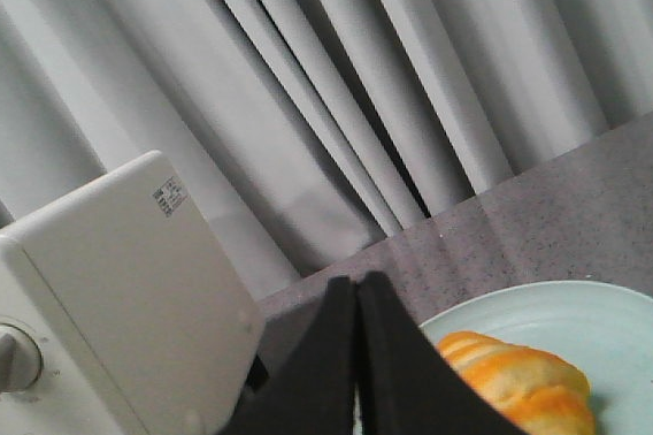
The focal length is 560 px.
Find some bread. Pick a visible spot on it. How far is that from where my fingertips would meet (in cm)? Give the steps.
Where the fingertips would meet: pixel (364, 317), depth ≈ 11.7 cm
Bread: pixel (528, 390), depth ≈ 24.9 cm
Forward = object depth - fingertip depth = 24.9 - 11.7 = 13.2 cm
Right of the fingertips ≈ 7.3 cm
Down from the fingertips ≈ 6.8 cm
Straight-line distance = sqrt(forward^2 + right^2 + down^2) = sqrt(13.2^2 + 7.3^2 + 6.8^2) = 16.5 cm
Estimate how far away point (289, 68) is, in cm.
62.1
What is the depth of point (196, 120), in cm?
66.5
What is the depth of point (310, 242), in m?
0.690
